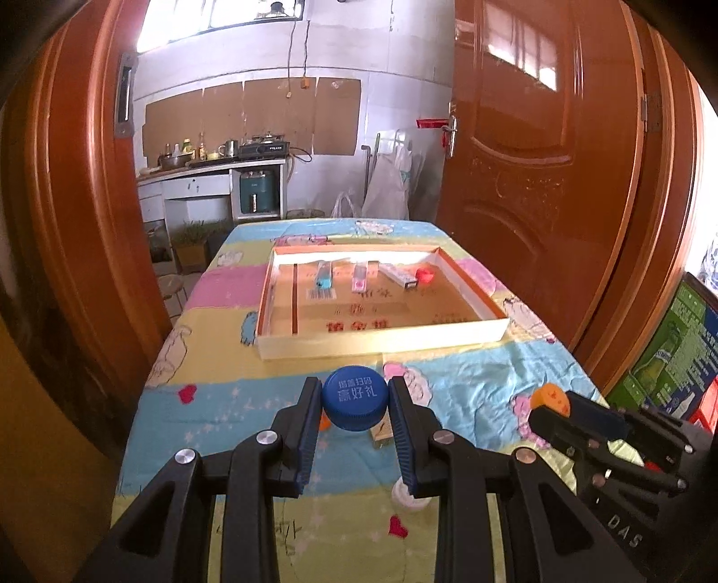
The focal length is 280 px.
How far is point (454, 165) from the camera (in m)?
0.952
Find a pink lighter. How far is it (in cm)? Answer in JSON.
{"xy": [360, 278], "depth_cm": 38.1}
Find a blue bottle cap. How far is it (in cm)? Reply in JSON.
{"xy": [355, 396], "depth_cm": 11.4}
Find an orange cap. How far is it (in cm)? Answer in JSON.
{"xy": [548, 396], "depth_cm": 13.3}
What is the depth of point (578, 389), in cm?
25.6
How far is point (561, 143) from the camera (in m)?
0.445
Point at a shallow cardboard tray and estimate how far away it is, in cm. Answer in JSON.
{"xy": [382, 343], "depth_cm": 28.8}
